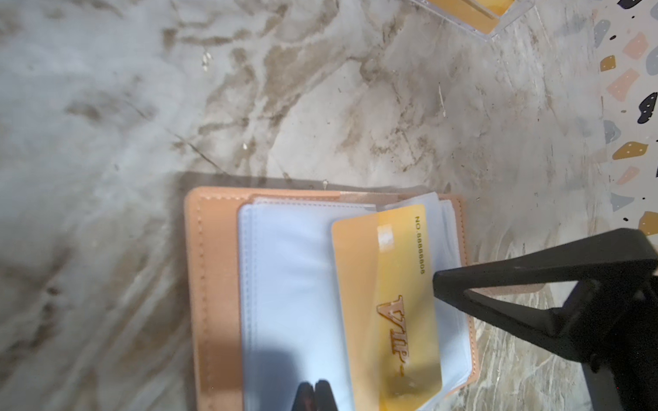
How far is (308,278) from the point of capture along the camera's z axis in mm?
103

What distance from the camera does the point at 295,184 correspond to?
0.11 metres

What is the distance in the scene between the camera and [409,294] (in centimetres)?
13.3

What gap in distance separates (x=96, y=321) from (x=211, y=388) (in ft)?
0.12

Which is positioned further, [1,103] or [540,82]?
[540,82]

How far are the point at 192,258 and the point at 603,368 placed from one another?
177 millimetres

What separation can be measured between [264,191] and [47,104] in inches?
2.32

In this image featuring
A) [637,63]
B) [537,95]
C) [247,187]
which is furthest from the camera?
[637,63]

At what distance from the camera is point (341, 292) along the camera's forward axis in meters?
0.11

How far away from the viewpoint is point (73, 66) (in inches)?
2.96

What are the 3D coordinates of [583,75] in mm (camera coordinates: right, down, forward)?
(350, -166, 442)

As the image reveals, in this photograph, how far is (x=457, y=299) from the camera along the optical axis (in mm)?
149

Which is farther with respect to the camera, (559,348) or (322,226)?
(559,348)

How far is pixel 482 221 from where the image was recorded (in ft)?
0.69

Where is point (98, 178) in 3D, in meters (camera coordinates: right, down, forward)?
(-0.061, -0.007, 0.075)

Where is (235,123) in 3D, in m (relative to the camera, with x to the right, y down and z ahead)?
(-0.033, -0.026, 0.102)

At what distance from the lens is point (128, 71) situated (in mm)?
83

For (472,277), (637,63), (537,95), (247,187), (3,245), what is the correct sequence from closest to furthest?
(3,245)
(247,187)
(472,277)
(537,95)
(637,63)

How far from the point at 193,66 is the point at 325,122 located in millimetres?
54

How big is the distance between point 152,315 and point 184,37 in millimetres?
80

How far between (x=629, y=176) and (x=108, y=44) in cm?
74.7

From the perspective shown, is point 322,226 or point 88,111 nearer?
point 88,111

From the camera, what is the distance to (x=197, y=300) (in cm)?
8.1
